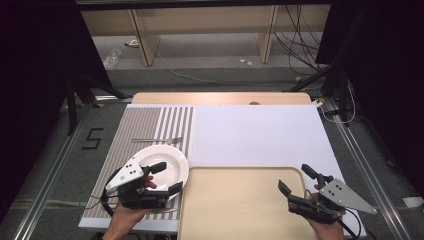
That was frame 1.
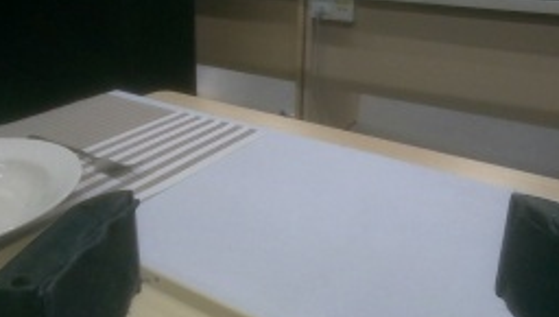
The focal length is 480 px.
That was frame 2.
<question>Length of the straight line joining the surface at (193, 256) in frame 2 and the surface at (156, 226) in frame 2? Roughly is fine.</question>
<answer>2 inches.</answer>
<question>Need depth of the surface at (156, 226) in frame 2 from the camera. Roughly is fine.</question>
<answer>16 inches.</answer>
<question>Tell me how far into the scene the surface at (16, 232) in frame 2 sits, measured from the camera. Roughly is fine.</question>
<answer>15 inches.</answer>
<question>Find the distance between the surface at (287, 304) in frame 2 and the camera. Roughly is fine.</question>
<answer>12 inches.</answer>
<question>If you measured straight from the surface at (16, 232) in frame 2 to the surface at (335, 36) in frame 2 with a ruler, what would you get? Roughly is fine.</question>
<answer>55 inches.</answer>
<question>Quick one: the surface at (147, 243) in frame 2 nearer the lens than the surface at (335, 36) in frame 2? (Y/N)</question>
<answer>Y.</answer>
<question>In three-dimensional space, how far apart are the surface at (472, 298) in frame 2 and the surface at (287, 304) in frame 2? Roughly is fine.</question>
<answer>5 inches.</answer>
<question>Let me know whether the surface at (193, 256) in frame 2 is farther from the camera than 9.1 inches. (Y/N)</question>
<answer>Y.</answer>
